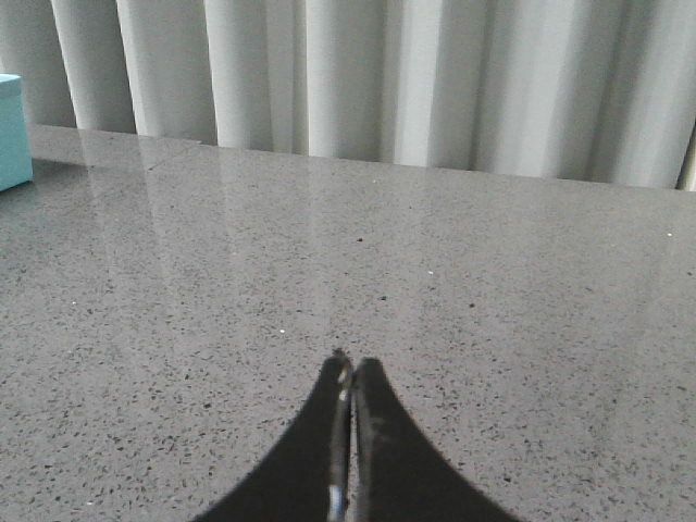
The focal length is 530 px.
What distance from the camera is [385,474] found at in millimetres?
72

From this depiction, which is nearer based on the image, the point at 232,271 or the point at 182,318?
the point at 182,318

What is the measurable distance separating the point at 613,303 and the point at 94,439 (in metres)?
0.33

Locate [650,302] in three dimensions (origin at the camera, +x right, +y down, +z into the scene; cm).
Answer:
(20.6, 3.7, 37.1)

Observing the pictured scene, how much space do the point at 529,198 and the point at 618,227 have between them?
0.298 feet

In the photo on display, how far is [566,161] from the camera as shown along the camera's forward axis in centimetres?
59.8

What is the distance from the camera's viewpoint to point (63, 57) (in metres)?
0.69

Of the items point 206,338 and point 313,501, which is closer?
point 313,501

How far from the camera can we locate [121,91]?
70.1 cm

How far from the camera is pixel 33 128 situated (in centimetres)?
73.1

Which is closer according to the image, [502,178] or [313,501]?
[313,501]

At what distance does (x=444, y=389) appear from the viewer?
289mm

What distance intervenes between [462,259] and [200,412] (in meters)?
0.24

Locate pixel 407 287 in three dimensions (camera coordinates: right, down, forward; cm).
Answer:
(4.0, 2.8, 38.3)

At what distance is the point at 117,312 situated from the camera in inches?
13.71

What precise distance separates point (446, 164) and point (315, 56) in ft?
0.64

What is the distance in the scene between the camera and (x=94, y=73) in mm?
684
